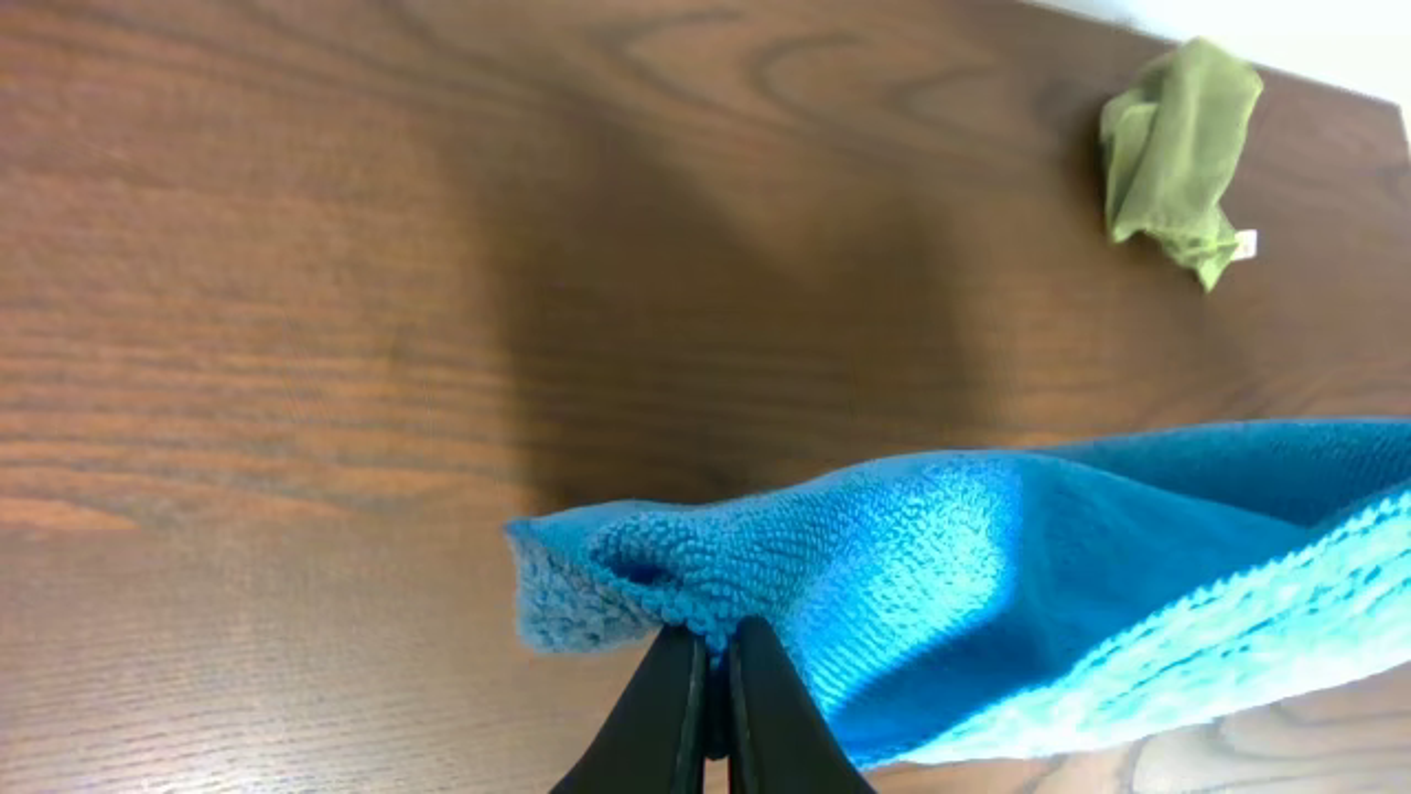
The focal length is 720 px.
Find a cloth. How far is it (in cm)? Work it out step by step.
Position in the image: (1178, 120)
Endpoints: (1159, 239), (1191, 43)
Span in the image = √((1191 − 1159)² + (239 − 43)²) = 199 px
Actual span ≈ 15.1 cm
Depth = focal length × actual span / span in the image = 720 × 15.1 / 199 = 54.6 cm
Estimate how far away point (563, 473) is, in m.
0.349
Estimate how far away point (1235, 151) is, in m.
0.532
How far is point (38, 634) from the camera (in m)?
0.262
